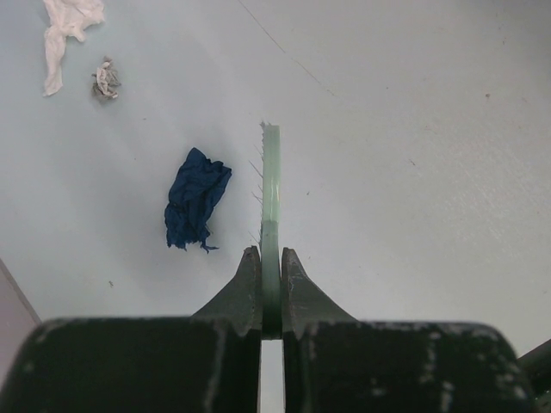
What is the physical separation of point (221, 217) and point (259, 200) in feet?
0.158

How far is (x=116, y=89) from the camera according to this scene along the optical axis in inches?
15.68

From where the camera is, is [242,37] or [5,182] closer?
[242,37]

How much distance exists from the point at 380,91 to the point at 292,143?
0.112m

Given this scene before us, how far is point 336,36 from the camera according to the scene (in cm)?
37.0

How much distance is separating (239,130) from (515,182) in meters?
0.304

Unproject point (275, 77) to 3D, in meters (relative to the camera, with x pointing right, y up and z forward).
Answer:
(-0.004, 0.148, 0.378)

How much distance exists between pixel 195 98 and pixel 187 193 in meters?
0.111

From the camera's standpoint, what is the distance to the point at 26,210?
1.360 feet

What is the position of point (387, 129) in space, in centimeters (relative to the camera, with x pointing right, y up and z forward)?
(12.0, 8.7, 36.7)

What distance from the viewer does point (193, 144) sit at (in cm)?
39.0

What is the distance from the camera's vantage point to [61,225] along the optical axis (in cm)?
41.0

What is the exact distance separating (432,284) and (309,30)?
31.2cm

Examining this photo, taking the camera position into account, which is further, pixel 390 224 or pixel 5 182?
pixel 5 182

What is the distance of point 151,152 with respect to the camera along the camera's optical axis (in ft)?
1.298

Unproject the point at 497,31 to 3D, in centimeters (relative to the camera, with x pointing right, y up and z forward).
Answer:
(23.1, 18.8, 35.2)

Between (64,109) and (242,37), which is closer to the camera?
(242,37)

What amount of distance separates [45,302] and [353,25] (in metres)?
0.493

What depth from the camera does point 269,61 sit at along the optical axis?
1.242ft

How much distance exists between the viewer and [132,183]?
1.309 feet

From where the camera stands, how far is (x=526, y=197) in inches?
13.92
